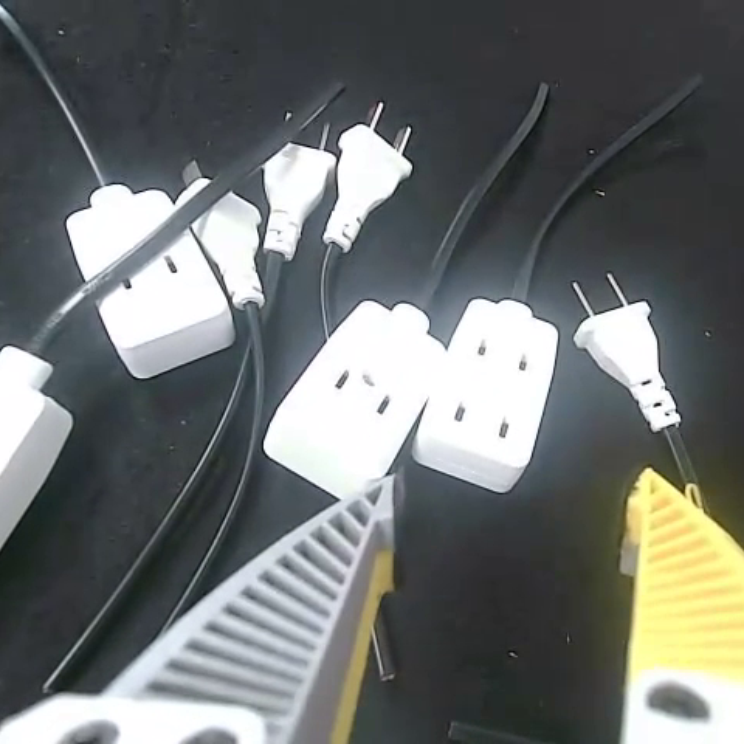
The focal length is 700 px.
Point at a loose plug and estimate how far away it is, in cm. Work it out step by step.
Pixel: (620, 349)
Edge pixels: (595, 363), (658, 346)
Apparent size = sqrt((658 - 595)**2 + (363 - 346)**2) = 65 px
Real size ~ 2.0 cm
Depth = focal length * real size / apparent size = 700 * 2.0 / 65 = 21.5 cm
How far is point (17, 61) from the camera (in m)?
0.248
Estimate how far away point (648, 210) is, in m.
0.259
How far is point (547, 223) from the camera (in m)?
0.246
